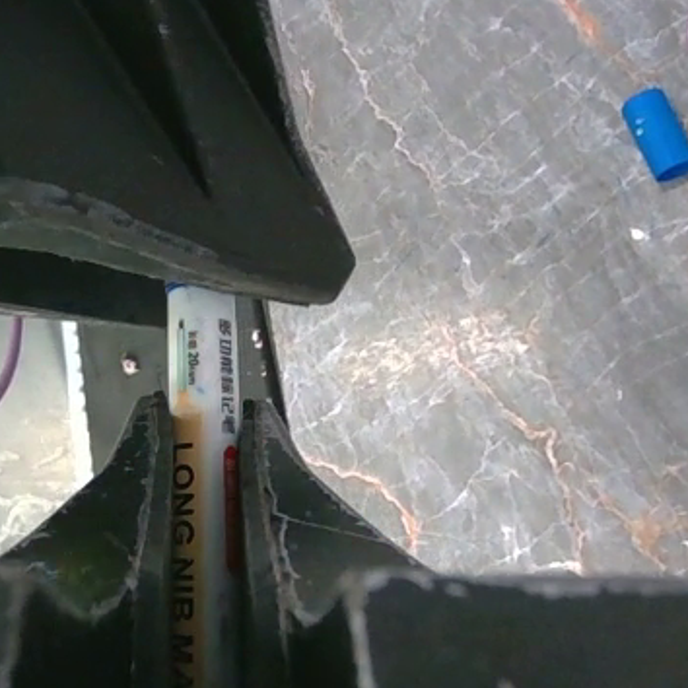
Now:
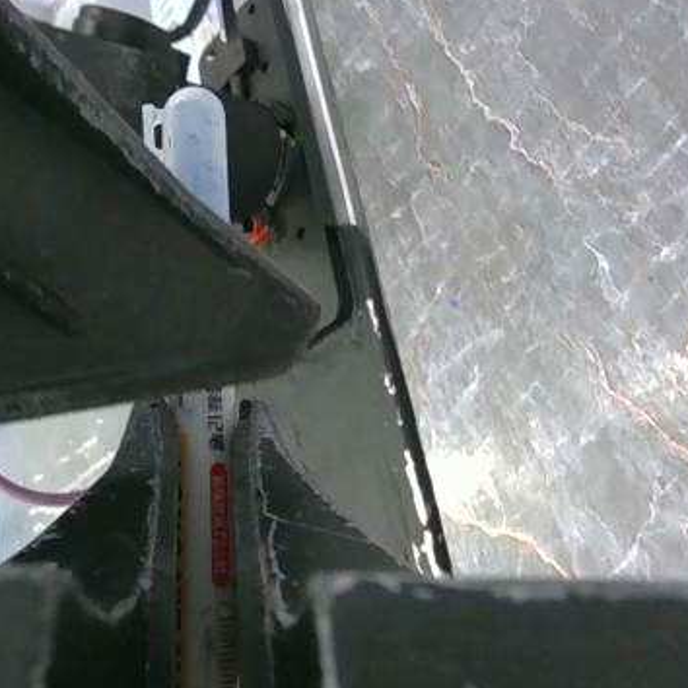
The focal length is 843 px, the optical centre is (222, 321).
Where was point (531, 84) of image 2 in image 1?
[420, 95]
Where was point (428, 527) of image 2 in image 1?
hidden
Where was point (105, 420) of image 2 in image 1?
out of view
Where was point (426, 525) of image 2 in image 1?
hidden
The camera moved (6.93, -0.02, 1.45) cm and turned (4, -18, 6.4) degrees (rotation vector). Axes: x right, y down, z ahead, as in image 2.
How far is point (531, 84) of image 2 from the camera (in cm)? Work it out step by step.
Match in image 1: (420, 95)
Lens distortion: small
With the camera's turn undone = (420, 95) rotated by (-4, 18, -6.4) degrees = (697, 93)
Disparity in x = 697 - 531 = 166 px
Pixels from centre = 697 - 222 = 475 px
Depth = (focal length * move right - pixels from centre * move ahead) / disparity = (843 * 6.93 - 475 * 1.45) / 166 = (5841.99 - 688.75) / 166 = 5153.24 / 166 = 31.0 cm
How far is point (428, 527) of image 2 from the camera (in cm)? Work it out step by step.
Match in image 1: hidden, so can't triangulate
Estimated depth: about 33.3 cm
